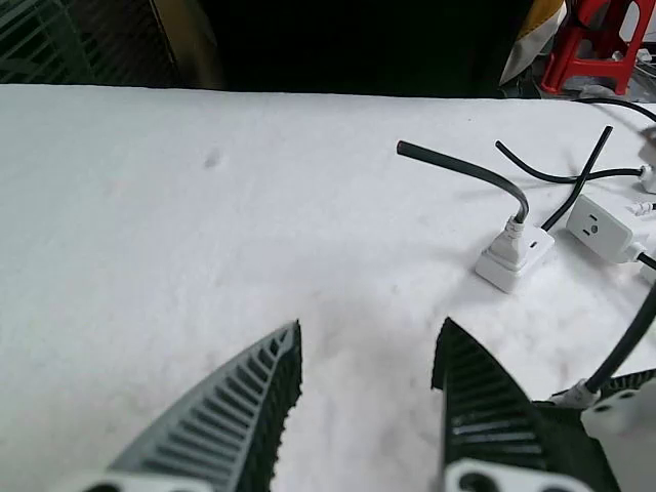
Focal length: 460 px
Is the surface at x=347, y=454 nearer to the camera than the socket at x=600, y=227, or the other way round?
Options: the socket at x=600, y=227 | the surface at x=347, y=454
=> the surface at x=347, y=454
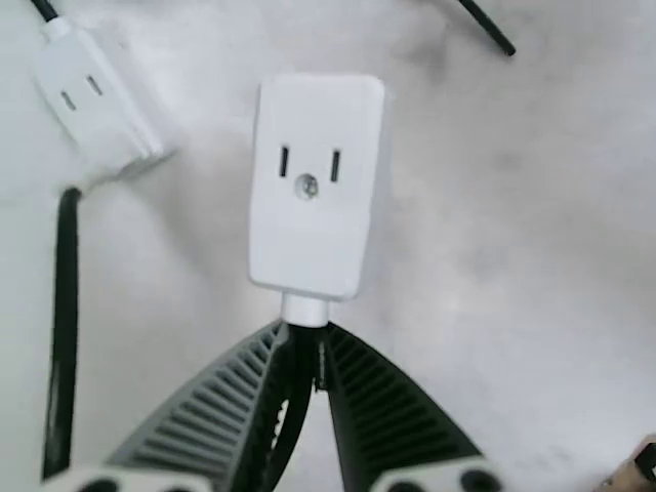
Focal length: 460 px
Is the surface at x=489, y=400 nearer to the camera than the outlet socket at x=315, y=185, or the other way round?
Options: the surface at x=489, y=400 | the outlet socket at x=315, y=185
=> the outlet socket at x=315, y=185
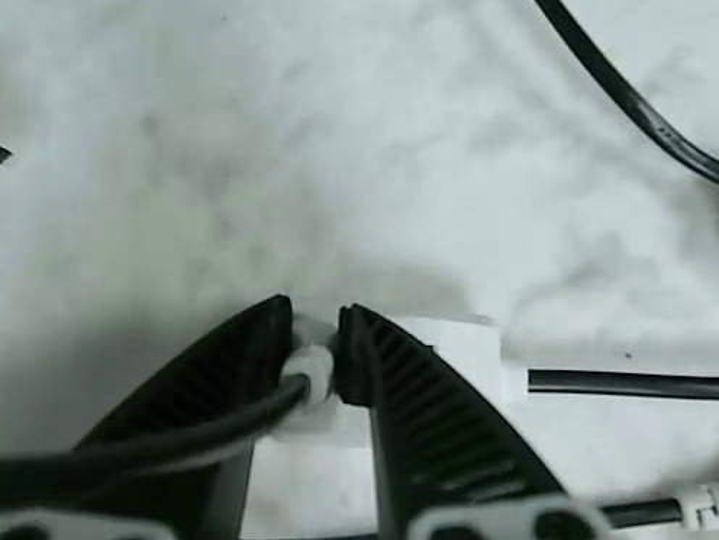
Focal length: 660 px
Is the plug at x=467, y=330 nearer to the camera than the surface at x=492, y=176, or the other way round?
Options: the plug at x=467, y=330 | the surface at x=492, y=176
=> the plug at x=467, y=330
